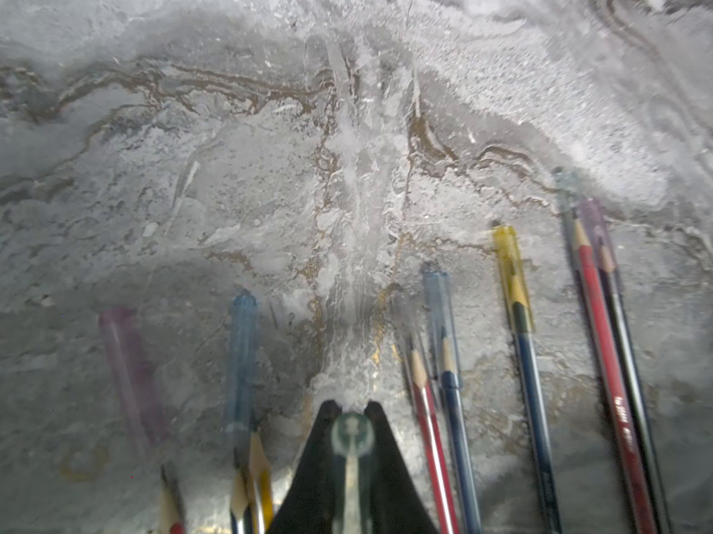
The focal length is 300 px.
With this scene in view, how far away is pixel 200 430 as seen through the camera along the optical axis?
11.0 cm

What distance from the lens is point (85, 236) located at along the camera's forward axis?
0.344 feet

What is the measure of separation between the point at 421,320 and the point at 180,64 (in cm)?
13.9

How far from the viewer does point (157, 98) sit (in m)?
0.113

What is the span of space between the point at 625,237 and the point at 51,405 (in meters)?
0.260

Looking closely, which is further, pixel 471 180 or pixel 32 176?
pixel 471 180

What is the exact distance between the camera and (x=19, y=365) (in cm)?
9.9

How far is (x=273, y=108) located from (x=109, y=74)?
0.198 ft

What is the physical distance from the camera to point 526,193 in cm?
14.9

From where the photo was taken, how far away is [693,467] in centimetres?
15.9

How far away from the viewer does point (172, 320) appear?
110mm

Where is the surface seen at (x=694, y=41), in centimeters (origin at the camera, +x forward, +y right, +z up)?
(18.5, 21.6, 13.5)

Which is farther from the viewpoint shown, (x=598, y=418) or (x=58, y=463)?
(x=598, y=418)

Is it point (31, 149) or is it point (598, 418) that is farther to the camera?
point (598, 418)

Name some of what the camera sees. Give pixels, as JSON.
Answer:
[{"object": "clear cap", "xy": [352, 438]}]

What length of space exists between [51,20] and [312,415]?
0.170m

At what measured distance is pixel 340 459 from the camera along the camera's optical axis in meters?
0.077

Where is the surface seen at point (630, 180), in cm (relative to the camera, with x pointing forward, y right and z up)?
(16.4, 15.2, 4.5)
